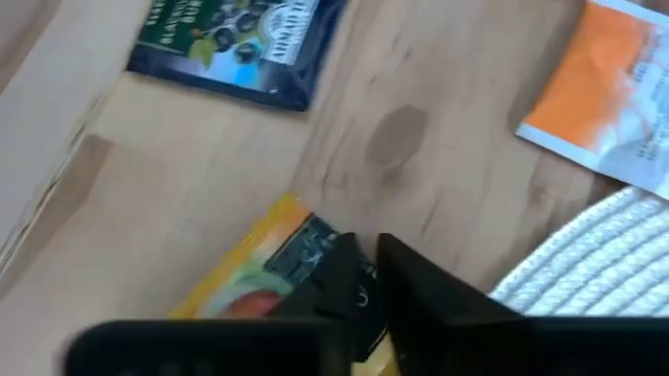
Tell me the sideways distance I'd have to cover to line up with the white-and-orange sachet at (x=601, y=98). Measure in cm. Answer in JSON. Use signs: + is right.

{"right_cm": 6.6}

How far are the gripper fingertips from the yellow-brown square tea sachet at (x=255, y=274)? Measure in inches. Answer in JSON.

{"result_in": 1.5}

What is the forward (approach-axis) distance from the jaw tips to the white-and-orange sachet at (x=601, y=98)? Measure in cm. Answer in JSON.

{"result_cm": 0.5}

